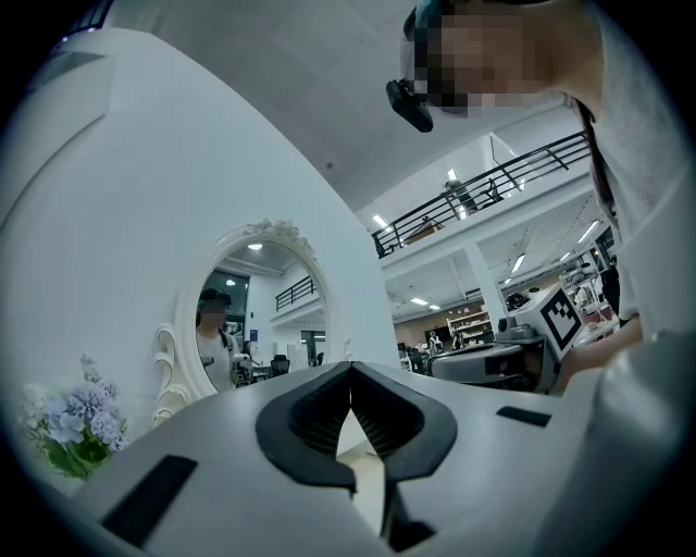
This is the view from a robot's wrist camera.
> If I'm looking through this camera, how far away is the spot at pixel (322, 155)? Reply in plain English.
Somewhere near 3.49 meters.
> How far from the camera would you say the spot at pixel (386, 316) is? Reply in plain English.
Its depth is about 1.11 meters.
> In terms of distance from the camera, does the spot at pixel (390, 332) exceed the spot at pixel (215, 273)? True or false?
True.
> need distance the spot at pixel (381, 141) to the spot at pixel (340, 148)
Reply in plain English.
Just about 0.99 meters.
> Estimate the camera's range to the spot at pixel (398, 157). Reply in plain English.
Roughly 3.53 meters.
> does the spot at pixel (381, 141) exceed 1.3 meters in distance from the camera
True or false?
True.
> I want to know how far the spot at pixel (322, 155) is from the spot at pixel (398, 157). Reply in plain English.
Around 1.93 meters.
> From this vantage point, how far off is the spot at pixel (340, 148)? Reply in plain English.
Depth: 3.37 meters.
